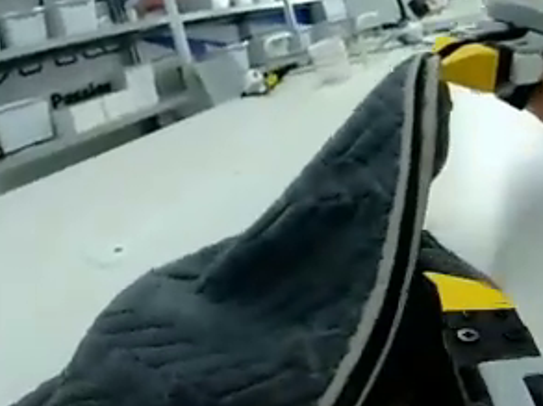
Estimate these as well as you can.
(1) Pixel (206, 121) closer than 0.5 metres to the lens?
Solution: No.
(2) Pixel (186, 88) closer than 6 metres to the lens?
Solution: Yes.
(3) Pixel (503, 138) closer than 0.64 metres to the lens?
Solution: Yes.
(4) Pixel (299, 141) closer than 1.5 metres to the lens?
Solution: Yes.
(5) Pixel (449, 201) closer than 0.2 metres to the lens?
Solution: No.
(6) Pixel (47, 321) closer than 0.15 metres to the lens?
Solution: No.
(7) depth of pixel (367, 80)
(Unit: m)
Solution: Its depth is about 1.062 metres.
